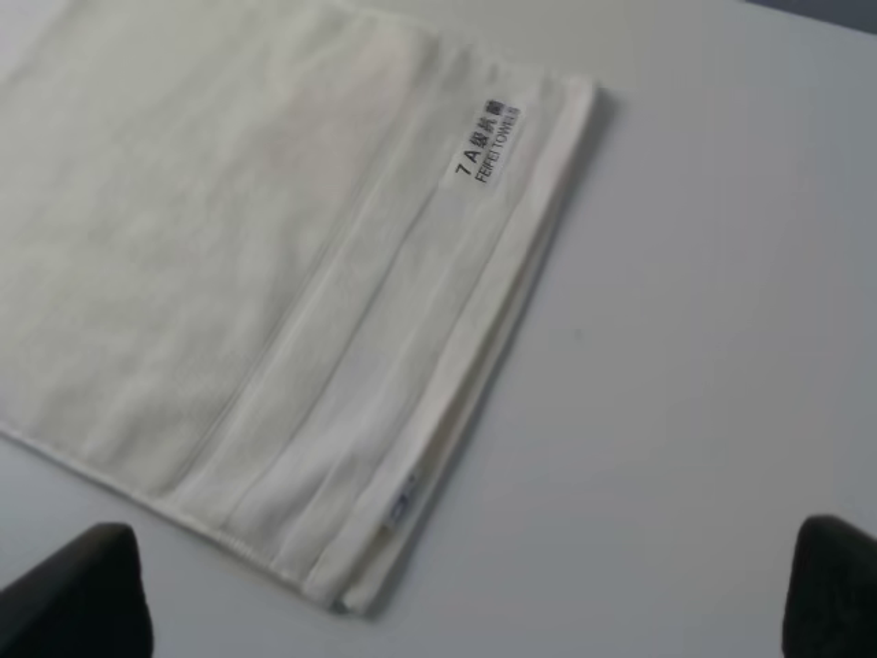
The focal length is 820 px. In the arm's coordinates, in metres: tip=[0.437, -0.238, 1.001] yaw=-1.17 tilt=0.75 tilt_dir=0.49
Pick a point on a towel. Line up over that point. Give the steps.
Towel: pixel (207, 207)
Going straight down, the gripper lands at: (500, 612)
Offset right in the image: about -0.163 m
Offset up in the image: about 0.225 m
Image right, in the arm's axes = (cos(yaw), sin(yaw)) = (cos(-1.17), sin(-1.17)) = (0.390, -0.921)
Image up, in the arm's axes = (-sin(yaw), cos(yaw)) = (0.921, 0.390)
Move = offset right * image right + offset up * image up = -0.163 * (0.390, -0.921) + 0.225 * (0.921, 0.390) = (0.144, 0.238) m
New position = tip + move = (0.437, -0.238) + (0.144, 0.238) = (0.581, 0.000) m
Distance to move = sqrt(0.144^2 + 0.238^2) = 0.278 m
Lined up to begin with (within 0.02 m)? 0.278 >= 0.02, so no
